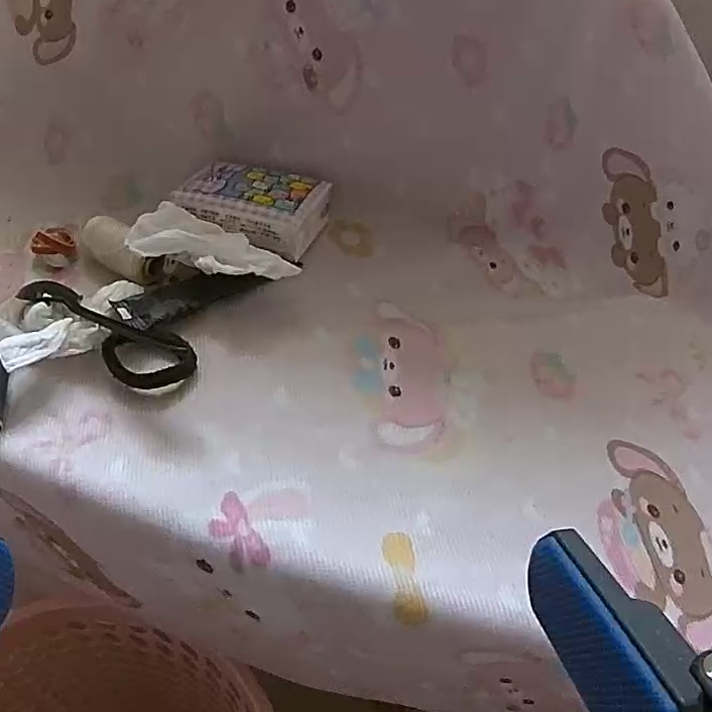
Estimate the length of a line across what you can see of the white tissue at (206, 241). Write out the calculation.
Physical span ≈ 8.1 cm
Edges: (134, 223), (298, 266)
Apparent span = √((298 − 134)² + (266 − 223)²) = 170 px
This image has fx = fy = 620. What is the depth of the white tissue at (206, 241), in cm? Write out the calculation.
Depth = focal length × physical span ÷ apparent span = 620 × 8.1 ÷ 170 = 29.5 cm
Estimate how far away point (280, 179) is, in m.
0.330
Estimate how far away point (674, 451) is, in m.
0.228
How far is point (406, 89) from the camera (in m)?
0.298
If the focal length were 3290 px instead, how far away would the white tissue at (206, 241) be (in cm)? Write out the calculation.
Depth = focal length × physical span ÷ apparent span = 3290 × 8.1 ÷ 170 = 156.8 cm
